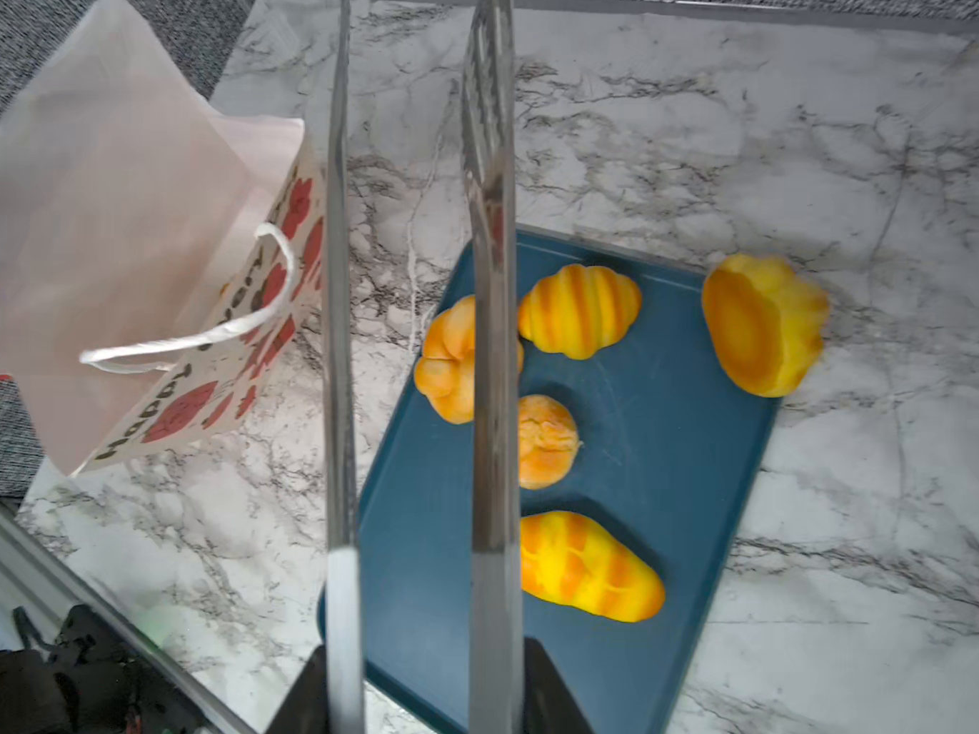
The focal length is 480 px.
**Give the distance from the end effector fingertips to the blue tray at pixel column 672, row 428. Give it in cm. Leave out the unit.**
32.8

